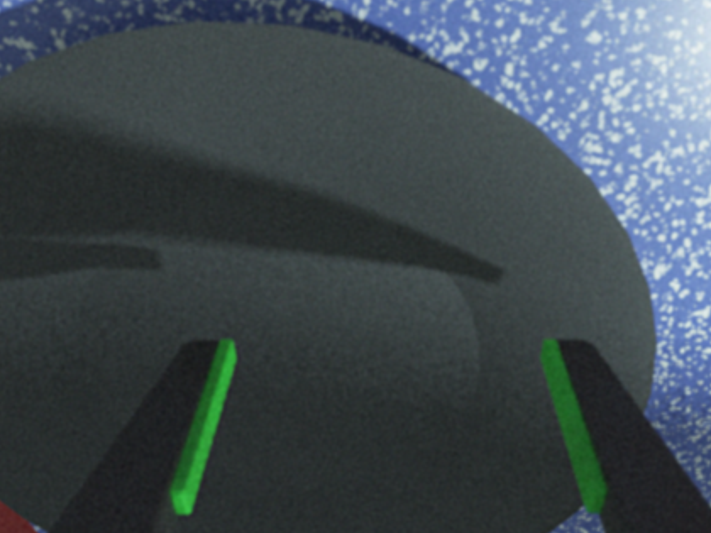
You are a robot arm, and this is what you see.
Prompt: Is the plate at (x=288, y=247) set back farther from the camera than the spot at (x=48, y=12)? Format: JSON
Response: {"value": true}

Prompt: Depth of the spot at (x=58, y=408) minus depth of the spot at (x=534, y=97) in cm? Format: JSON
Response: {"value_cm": 4.7}

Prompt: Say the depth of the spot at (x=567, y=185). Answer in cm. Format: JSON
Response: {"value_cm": 11.4}

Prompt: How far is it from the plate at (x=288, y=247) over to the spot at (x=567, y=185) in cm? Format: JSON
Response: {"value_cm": 6.1}

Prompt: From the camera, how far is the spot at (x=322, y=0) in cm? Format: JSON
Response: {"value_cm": 11.2}

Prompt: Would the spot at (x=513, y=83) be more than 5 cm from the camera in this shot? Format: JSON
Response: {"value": true}

